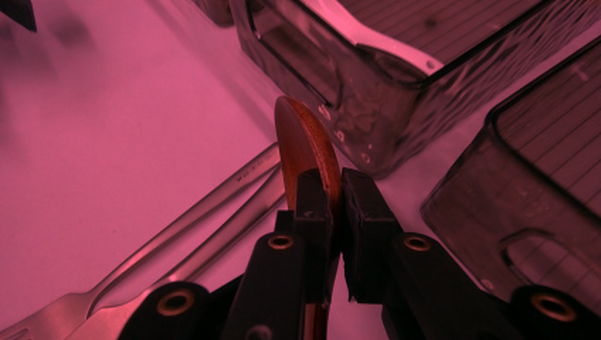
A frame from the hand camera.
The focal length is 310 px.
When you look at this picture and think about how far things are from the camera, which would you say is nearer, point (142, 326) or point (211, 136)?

point (142, 326)

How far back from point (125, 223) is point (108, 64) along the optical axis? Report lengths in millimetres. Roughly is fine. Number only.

65

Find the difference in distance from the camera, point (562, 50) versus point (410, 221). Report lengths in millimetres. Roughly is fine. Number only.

53

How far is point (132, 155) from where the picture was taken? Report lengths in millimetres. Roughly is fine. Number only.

193

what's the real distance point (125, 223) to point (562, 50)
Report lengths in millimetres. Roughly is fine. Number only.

308

